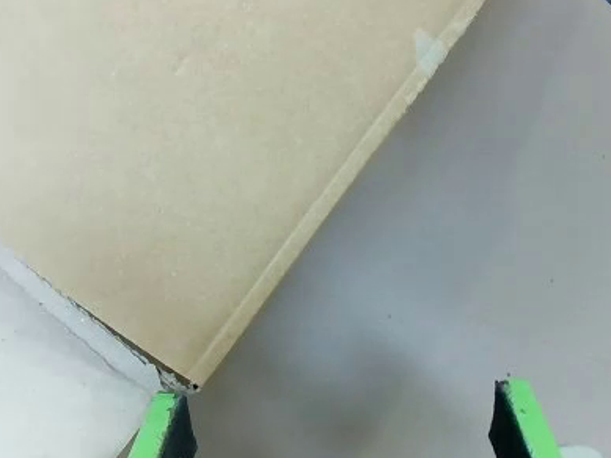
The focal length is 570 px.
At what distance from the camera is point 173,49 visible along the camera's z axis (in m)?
0.14

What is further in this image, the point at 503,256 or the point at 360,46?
the point at 503,256

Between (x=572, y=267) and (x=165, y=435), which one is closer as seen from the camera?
(x=165, y=435)

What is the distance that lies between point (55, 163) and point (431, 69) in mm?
110

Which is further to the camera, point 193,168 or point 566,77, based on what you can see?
point 566,77

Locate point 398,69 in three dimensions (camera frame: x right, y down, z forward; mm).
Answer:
(27, -47, 161)

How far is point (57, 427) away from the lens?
0.13m

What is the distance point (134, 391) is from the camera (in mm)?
143

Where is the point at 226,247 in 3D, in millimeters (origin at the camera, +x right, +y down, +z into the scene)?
(-20, 5, 144)

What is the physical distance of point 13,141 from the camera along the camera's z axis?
0.12 metres

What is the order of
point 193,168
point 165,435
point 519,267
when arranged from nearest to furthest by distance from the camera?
point 165,435 → point 193,168 → point 519,267

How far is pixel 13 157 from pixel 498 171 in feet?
0.74

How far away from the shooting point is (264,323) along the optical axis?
9.82 inches

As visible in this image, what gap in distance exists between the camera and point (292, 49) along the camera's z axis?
149 mm

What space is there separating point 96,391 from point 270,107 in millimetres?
89

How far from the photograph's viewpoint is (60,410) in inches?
5.36

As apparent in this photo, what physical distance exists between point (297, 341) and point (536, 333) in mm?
119

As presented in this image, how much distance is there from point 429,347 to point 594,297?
0.317ft

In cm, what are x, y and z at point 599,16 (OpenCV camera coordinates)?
(18.0, -13.2, 30.2)

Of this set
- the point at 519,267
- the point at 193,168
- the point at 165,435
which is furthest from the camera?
the point at 519,267

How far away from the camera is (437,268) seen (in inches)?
10.35

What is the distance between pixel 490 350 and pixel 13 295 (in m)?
0.21

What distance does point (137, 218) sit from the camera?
135mm
